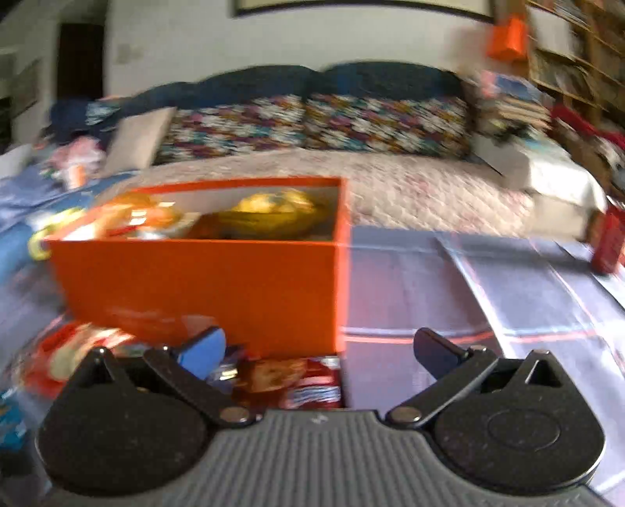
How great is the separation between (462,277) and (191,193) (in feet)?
1.074

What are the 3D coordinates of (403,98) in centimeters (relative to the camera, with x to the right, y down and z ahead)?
(37.4, -74.4, 116.6)

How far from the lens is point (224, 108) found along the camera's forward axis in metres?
1.228

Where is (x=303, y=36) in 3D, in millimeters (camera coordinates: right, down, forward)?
(-107, -1252, 1288)

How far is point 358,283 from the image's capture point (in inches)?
11.76

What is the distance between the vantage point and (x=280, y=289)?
0.166m

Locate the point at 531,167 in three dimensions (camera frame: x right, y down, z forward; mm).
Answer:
(617, -271, 664)

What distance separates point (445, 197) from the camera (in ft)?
2.356

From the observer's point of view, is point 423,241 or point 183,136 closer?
point 423,241

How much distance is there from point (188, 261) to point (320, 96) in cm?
127.2

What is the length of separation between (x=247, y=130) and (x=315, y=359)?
1234 millimetres

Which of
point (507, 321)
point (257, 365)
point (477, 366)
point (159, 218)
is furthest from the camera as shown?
point (159, 218)

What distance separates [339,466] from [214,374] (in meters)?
0.136

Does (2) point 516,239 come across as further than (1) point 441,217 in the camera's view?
No

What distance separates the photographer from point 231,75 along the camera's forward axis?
1279mm

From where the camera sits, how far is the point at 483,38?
1154 millimetres

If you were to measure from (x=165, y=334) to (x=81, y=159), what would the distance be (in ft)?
4.963

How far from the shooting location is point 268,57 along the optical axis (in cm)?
135.1

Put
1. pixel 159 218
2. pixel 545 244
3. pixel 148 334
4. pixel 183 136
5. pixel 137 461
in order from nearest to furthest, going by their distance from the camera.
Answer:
pixel 137 461 < pixel 148 334 < pixel 159 218 < pixel 545 244 < pixel 183 136

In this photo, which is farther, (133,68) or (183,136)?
(133,68)

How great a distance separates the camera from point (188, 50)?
1.356 m

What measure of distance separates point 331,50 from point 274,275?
1.628m

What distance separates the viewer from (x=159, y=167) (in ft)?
3.434
